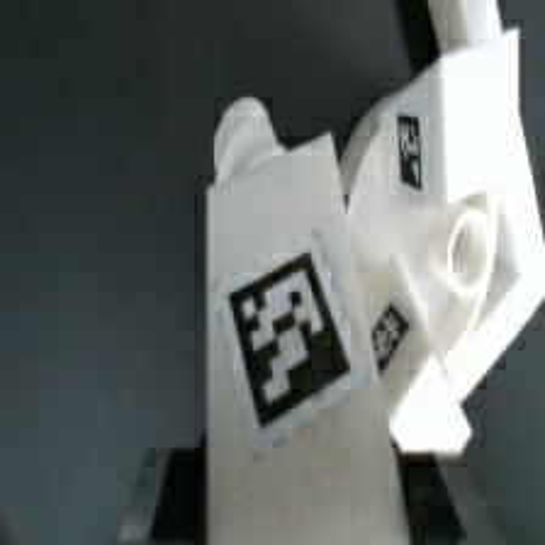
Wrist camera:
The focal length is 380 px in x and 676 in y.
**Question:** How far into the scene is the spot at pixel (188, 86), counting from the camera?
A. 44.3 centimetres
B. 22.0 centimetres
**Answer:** B. 22.0 centimetres

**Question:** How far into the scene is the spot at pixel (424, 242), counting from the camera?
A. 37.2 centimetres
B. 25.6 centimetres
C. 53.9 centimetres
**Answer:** B. 25.6 centimetres

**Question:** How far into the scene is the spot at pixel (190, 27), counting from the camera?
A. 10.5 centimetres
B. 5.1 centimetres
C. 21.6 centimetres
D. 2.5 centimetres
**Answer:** C. 21.6 centimetres

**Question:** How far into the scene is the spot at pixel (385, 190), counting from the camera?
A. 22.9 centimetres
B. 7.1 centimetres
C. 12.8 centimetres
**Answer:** A. 22.9 centimetres

